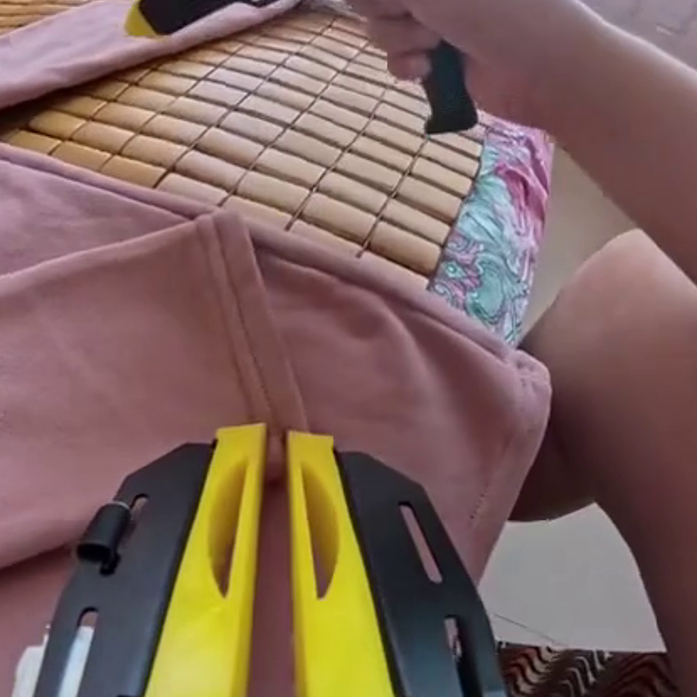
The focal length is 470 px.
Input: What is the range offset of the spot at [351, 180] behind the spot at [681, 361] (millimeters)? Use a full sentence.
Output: Seen from the camera, the spot at [351, 180] lies further off than the spot at [681, 361] by about 79 mm.
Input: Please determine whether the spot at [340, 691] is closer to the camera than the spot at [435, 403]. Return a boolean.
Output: true
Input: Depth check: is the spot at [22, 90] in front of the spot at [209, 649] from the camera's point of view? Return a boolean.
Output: false
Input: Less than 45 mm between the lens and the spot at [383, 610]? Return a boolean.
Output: false
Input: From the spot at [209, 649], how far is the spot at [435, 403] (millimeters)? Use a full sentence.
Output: distance from the spot at [209, 649] to the spot at [435, 403] is roughly 181 mm
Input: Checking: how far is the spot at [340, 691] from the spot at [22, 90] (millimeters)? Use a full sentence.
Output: The estimated distance from the spot at [22, 90] to the spot at [340, 691] is 402 mm.
